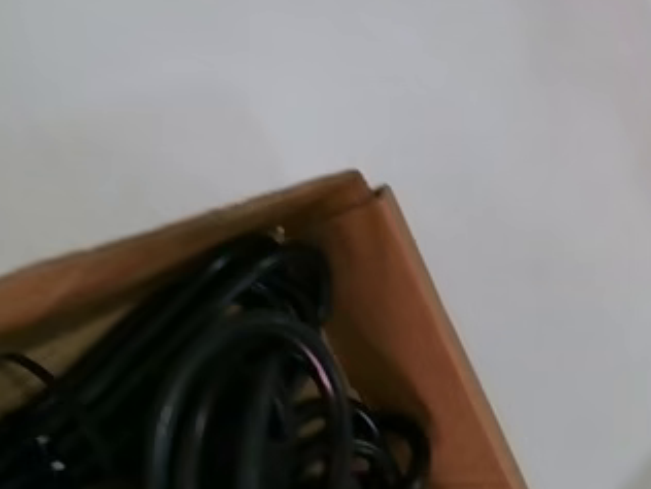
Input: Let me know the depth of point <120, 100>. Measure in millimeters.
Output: 237
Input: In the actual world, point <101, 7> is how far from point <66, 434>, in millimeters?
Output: 123
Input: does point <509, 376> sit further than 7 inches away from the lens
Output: yes
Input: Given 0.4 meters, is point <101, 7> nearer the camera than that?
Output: yes
